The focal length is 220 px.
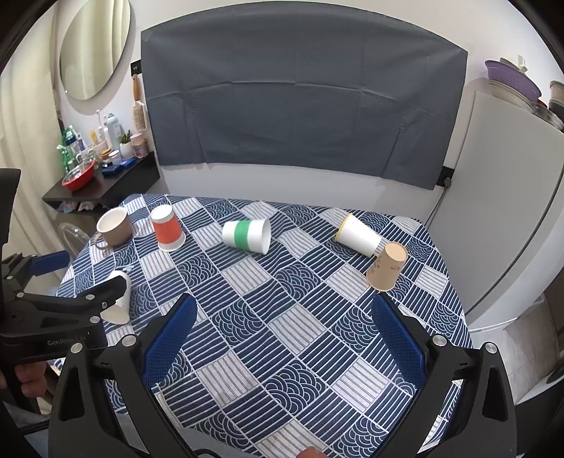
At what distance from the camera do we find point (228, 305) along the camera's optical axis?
0.37m

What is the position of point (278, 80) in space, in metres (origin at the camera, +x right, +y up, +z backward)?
(-0.008, 0.479, -0.554)

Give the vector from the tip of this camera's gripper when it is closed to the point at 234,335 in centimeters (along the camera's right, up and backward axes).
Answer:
(-7.8, -13.3, -19.9)

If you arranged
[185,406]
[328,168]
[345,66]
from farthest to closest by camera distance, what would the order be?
1. [328,168]
2. [345,66]
3. [185,406]

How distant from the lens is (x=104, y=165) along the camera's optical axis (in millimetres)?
661

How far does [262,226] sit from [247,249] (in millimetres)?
62

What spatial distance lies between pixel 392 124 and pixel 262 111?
1.441 feet

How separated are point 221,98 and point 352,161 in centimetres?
50.6

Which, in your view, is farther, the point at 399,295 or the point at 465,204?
the point at 465,204

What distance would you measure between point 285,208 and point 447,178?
0.68 m

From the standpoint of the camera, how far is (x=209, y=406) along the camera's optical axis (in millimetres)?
233

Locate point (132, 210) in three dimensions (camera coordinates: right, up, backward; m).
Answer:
(-0.467, 0.074, -0.566)

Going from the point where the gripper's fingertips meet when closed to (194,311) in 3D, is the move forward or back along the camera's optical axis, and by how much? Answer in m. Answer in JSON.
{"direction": "back", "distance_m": 0.021}

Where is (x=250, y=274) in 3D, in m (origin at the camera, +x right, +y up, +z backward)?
(-0.061, -0.081, -0.424)

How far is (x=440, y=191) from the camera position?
2.354 feet

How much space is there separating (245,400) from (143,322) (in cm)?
23.1

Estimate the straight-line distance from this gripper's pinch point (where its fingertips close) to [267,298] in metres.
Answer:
0.27

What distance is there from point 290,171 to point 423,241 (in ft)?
1.68

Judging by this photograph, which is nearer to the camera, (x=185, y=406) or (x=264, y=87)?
(x=185, y=406)

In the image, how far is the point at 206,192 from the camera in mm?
886

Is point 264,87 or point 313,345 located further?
point 264,87

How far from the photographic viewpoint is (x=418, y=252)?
1.576 feet

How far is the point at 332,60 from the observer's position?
1.583ft

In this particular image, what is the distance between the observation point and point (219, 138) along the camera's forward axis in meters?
0.71

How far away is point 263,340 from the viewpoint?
0.33 meters

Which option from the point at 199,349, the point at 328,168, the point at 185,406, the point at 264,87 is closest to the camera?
the point at 185,406

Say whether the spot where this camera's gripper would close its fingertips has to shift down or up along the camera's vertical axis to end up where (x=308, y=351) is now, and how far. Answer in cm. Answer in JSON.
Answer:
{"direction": "down", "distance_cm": 15.3}
